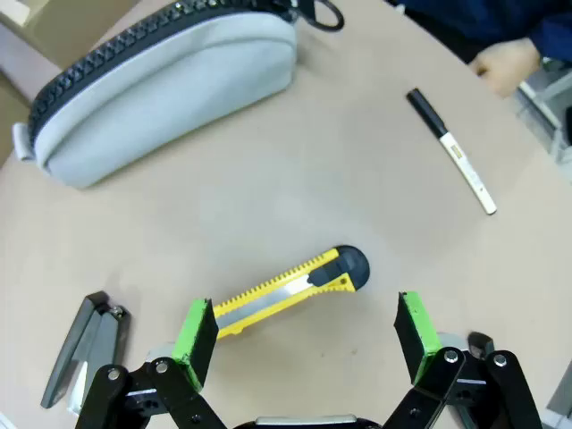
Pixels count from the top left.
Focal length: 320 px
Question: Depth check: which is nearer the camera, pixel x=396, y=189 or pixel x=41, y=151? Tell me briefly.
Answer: Pixel x=41, y=151, by the look of it.

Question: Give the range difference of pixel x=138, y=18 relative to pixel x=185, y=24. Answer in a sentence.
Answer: My estimate is 0.089 m.

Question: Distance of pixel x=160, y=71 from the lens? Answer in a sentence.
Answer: Its depth is about 0.177 m.

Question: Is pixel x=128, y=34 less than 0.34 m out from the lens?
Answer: Yep.

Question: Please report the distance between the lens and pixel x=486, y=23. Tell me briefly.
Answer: Roughly 0.313 m.

